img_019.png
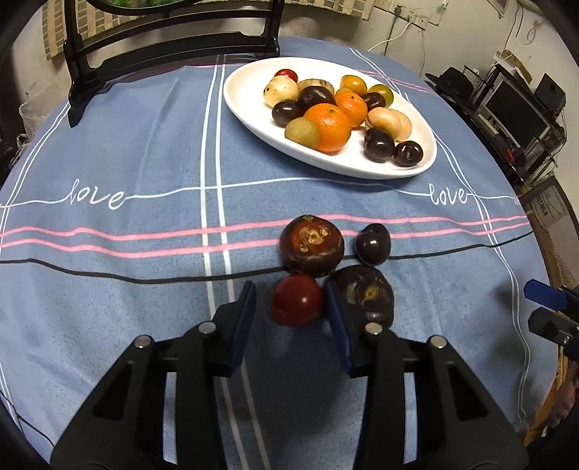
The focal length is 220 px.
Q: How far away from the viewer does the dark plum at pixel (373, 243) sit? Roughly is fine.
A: 14 centimeters
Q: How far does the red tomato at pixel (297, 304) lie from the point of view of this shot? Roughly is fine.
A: 11 centimeters
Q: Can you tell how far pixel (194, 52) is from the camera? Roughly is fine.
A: 25 centimeters
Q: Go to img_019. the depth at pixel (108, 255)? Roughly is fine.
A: 12 centimeters
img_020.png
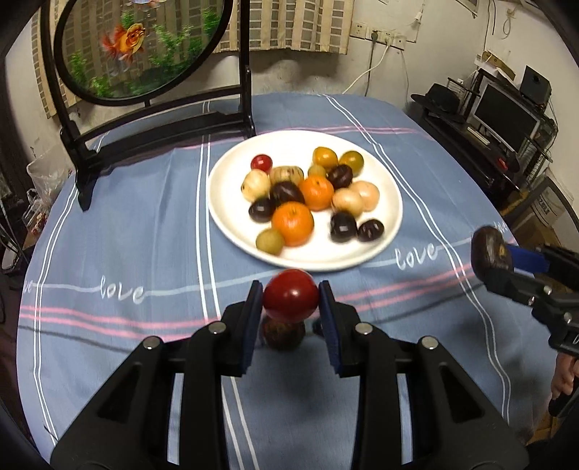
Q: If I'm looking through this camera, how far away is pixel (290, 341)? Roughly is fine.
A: 18 centimeters
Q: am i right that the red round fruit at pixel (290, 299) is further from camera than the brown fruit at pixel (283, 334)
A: no
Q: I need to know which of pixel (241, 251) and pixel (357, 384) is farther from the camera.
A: pixel (241, 251)
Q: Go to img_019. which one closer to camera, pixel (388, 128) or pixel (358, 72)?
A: pixel (388, 128)
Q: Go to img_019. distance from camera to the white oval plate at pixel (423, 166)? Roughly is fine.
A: 18 centimeters
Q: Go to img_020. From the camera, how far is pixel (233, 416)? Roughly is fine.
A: 14 centimeters
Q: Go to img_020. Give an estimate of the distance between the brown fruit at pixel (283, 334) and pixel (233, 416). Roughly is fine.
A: 10 centimeters
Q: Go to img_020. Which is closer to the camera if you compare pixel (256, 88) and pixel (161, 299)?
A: pixel (161, 299)
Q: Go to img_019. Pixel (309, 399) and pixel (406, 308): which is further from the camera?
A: pixel (406, 308)
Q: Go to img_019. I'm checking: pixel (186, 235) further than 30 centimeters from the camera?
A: no
